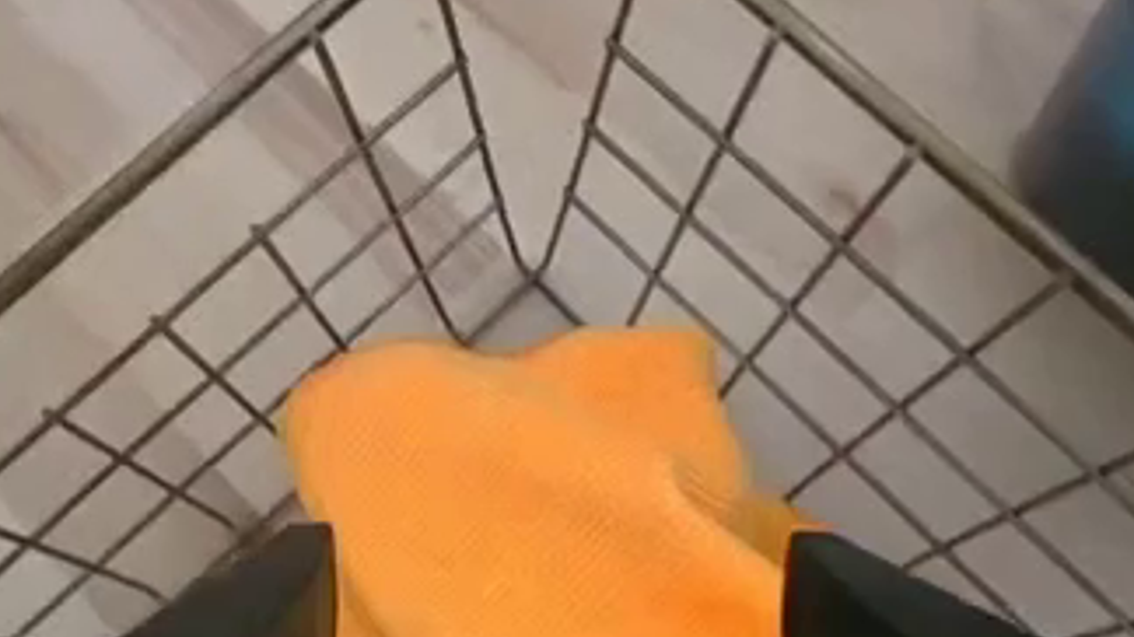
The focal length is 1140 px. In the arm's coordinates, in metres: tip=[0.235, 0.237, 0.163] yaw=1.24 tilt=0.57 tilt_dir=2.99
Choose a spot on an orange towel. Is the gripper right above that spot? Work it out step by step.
Orange towel: at (631, 635)
Going straight down, the gripper lands at: (577, 585)
Offset right in the image ≈ 0.009 m
Offset up in the image ≈ -0.008 m
Image right, in the arm's axes = (cos(yaw), sin(yaw)) = (cos(1.24), sin(1.24)) = (0.325, 0.946)
Image up, in the arm's axes = (-sin(yaw), cos(yaw)) = (-0.946, 0.325)
Move = offset right × image right + offset up × image up = 0.009 × (0.325, 0.946) + (-0.008) × (-0.946, 0.325) = (0.010, 0.006) m
Goal = tip + move = (0.235, 0.237) + (0.010, 0.006) = (0.245, 0.243) m
Length of the move = √(0.010² + 0.006²) = 0.012 m
Lined up (within 0.02 m)? 0.012 < 0.02, so yes
